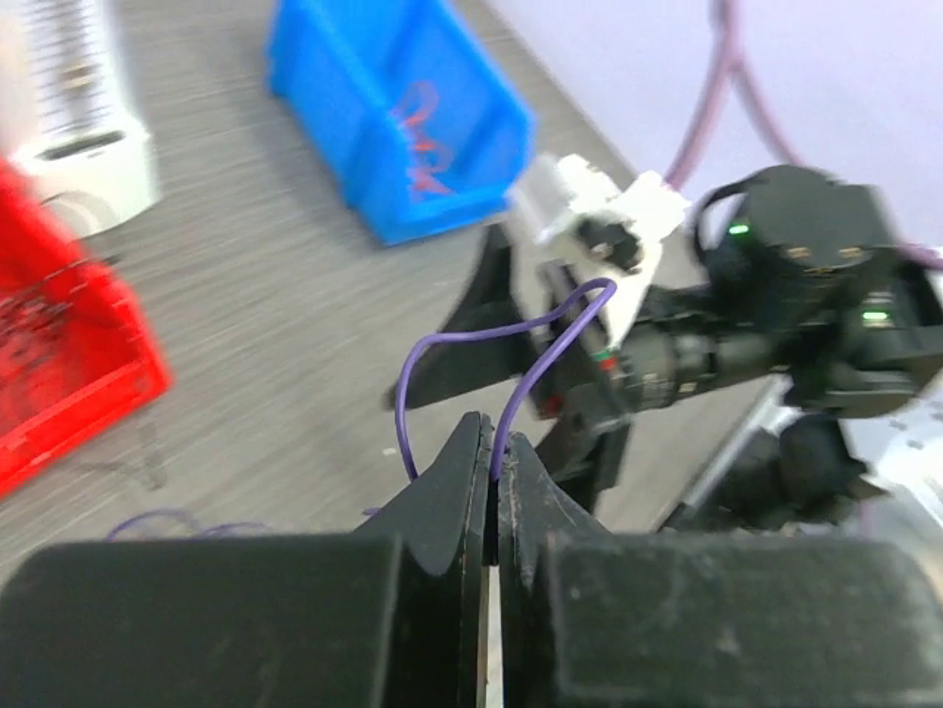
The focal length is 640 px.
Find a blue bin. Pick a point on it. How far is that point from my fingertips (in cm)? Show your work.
Where the fingertips would meet: at (493, 434), depth: about 14.9 cm
Blue bin: at (430, 103), depth: about 64.7 cm
Forward = object depth - fingertip depth = 64.7 - 14.9 = 49.8 cm
Right of the fingertips: about -7.4 cm
Down from the fingertips: about -27.5 cm
Total distance = sqrt(forward^2 + right^2 + down^2) = sqrt(49.8^2 + (-7.4)^2 + (-27.5)^2) = 57.4 cm
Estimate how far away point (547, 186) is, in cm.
24.9
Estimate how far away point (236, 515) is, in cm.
41.1
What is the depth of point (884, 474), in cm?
49.0
